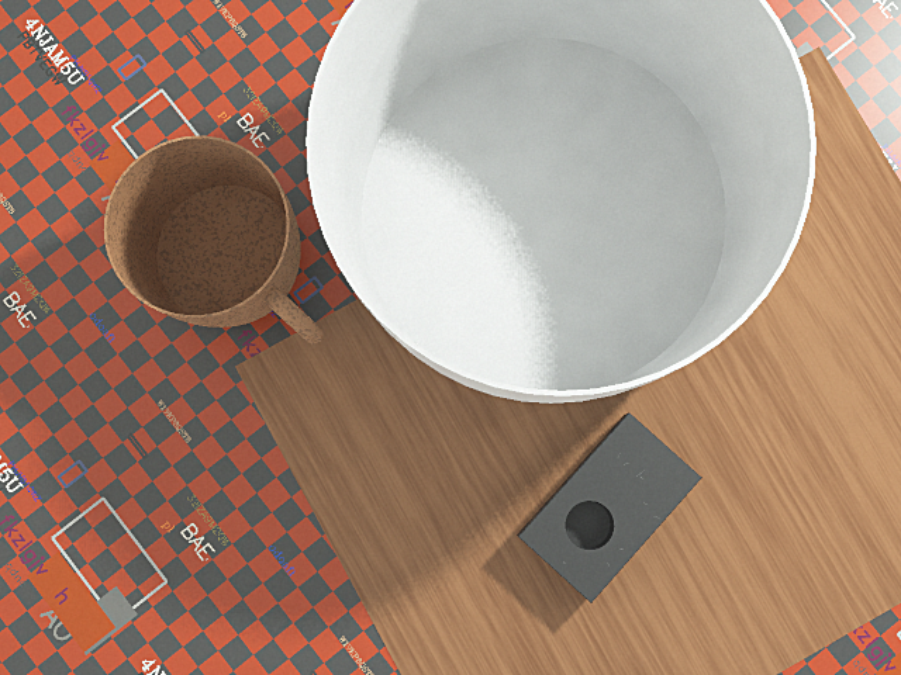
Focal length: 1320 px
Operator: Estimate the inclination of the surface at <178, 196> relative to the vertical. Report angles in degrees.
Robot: 9
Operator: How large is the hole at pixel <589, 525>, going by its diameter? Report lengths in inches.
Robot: 1.0
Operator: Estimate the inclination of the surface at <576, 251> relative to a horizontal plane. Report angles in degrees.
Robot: 0
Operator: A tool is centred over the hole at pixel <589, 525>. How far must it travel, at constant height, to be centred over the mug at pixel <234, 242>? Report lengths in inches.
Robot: 9.8
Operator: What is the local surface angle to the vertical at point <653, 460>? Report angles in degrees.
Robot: 90
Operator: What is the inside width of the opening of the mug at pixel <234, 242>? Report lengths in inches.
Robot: 3.5
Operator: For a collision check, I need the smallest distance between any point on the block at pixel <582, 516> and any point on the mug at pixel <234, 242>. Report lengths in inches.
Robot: 5.8
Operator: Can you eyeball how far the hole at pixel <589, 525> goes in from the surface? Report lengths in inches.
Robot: 0.9
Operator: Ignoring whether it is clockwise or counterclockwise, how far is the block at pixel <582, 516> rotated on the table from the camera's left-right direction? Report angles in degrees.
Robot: 48
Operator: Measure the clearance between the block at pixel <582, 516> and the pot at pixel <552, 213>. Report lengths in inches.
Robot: 0.5
